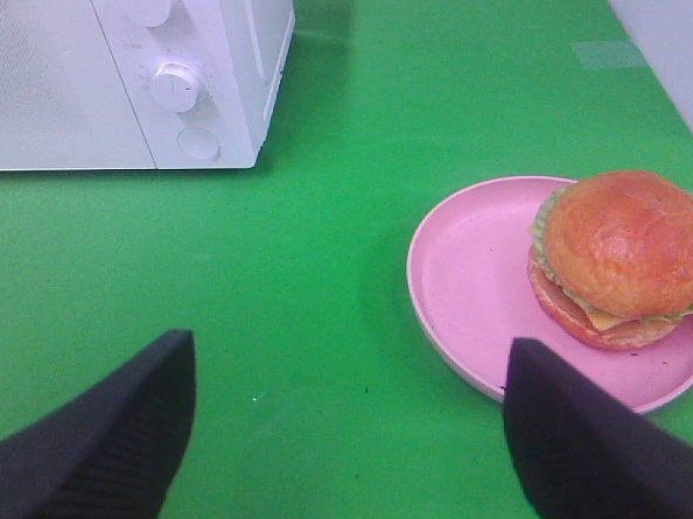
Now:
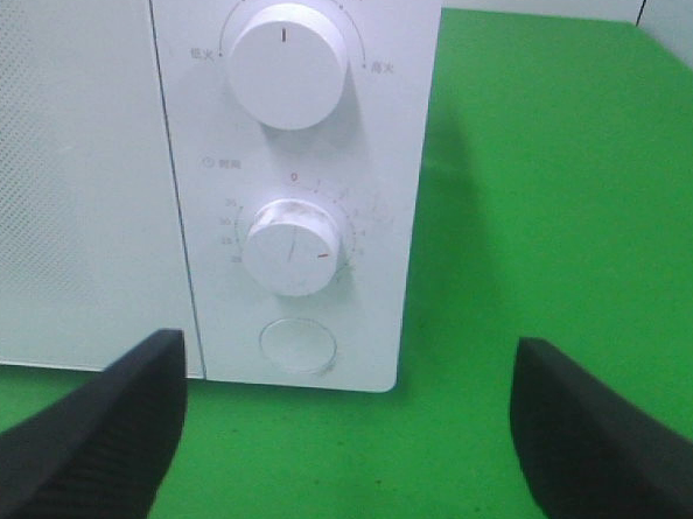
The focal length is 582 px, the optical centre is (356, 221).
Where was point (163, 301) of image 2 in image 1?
[124, 124]
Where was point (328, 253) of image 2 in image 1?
[190, 87]
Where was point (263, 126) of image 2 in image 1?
[144, 26]
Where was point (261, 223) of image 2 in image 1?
[156, 75]
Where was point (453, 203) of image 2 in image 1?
[330, 62]
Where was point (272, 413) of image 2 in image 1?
[196, 184]
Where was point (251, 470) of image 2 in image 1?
[184, 208]
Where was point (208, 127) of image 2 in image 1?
[120, 29]
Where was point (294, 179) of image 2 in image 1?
[168, 51]
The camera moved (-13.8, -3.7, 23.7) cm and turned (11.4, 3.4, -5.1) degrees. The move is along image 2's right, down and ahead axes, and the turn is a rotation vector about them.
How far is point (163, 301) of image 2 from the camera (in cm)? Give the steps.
In image 1: (124, 124)
Lens distortion: small
Without the rotation = (124, 124) rotated by (-11.4, -3.4, 5.1) degrees = (92, 218)
Parallax in y = 218 - 301 = -83 px
Pixels from centre = 218 - 221 = -3 px
Depth = (focal length * move down - pixels from centre * move ahead) / parallax = (582 * (-3.7) - (-3) * 23.7) / (-83) = (-2153.4 - (-71.1)) / (-83) = -2082.3 / (-83) = 25.1 cm
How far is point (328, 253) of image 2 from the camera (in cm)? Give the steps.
In image 1: (190, 87)
Lens distortion: small
Without the rotation = (190, 87) rotated by (-11.4, -3.4, 5.1) degrees = (165, 188)
Parallax in x = 165 - 328 = -163 px
Pixels from centre = 165 - 356 = -191 px
Depth = (focal length * move right - pixels from centre * move ahead) / parallax = (582 * (-13.8) - (-191) * 23.7) / (-163) = (-8031.6 - (-4526.7)) / (-163) = -3504.9 / (-163) = 21.5 cm
